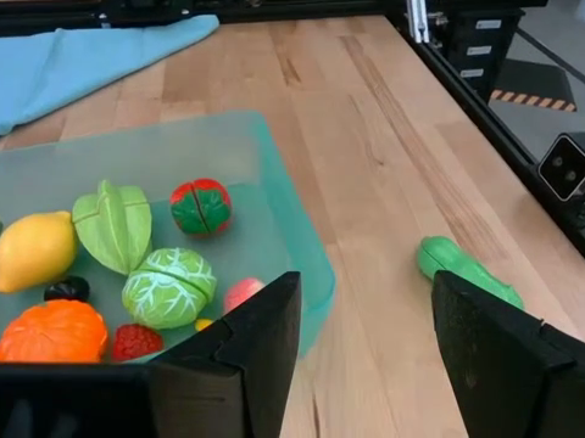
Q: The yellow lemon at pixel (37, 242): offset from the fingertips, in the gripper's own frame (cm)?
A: Left: 19.8 centimeters; down: 4.2 centimeters; forward: 13.5 centimeters
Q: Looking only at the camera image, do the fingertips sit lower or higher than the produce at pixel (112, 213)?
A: Lower
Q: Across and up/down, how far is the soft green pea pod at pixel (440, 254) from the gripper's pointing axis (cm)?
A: Right: 6.5 centimeters; down: 5.7 centimeters
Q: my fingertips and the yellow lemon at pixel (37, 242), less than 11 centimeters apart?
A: No
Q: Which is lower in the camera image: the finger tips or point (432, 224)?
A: The finger tips
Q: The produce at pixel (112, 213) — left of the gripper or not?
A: Yes
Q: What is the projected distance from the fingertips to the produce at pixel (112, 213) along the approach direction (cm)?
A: About 15.5 centimeters
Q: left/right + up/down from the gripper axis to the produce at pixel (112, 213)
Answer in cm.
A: Left: 15.7 centimeters; down: 2.9 centimeters
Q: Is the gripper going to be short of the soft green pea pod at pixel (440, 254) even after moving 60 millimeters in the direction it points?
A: Yes
